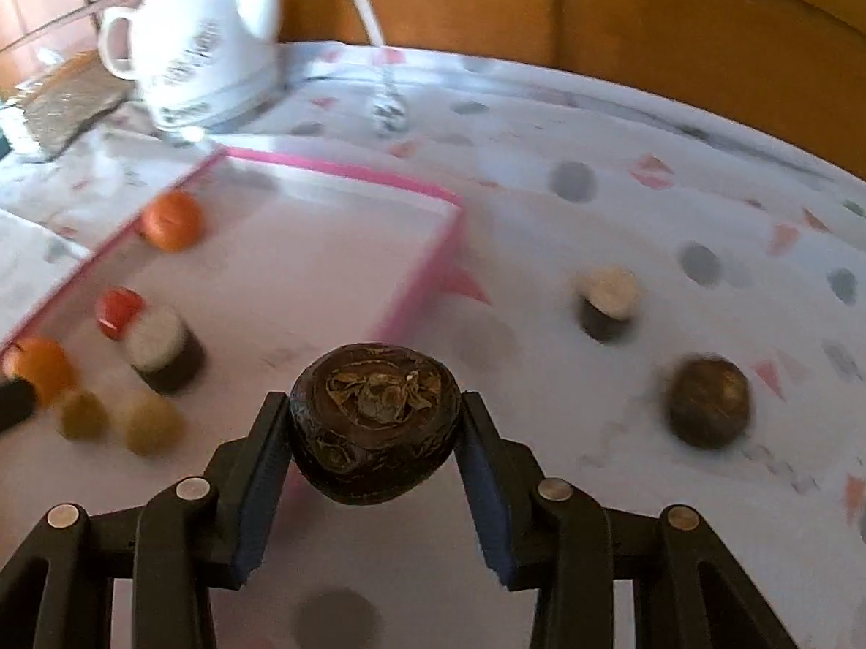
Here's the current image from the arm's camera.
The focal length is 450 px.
Input: Compared with the cut chunk, which side is the dark wrinkled round fruit at column 375, row 424 on in the image, left or right?
Output: left
Input: quick one: in the image, would the cut chunk go down or up to get to the dark wrinkled round fruit at column 375, row 424?
Output: down
Input: How does the cut chunk compare with the dark wrinkled round fruit at column 375, row 424 in distance from the camera? Answer closer or farther.
Output: farther
Input: Is the dark wrinkled round fruit at column 375, row 424 too wide to fit between the fingers when they open to 2 cm? Write 1 for yes and 0 for no.
Output: 1
